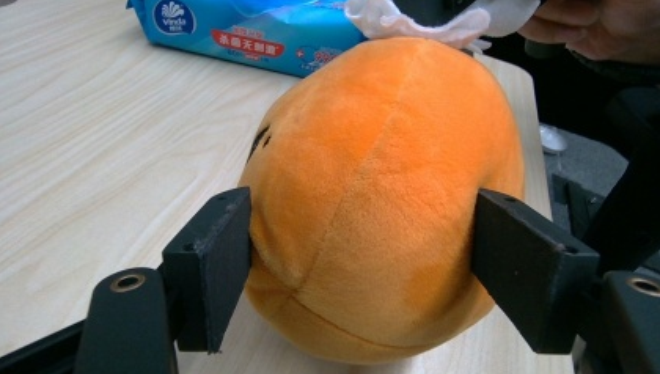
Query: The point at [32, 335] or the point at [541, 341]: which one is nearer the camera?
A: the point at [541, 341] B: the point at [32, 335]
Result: A
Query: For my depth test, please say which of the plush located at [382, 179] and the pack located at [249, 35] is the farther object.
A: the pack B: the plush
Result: A
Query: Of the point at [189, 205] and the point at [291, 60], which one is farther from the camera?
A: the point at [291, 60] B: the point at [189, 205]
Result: A
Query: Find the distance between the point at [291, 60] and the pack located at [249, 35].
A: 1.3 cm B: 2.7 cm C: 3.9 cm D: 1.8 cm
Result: C
